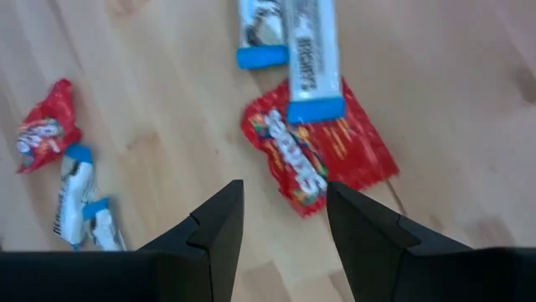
the shiny red candy packet at x=48, y=132 fingertip range: 228 mm
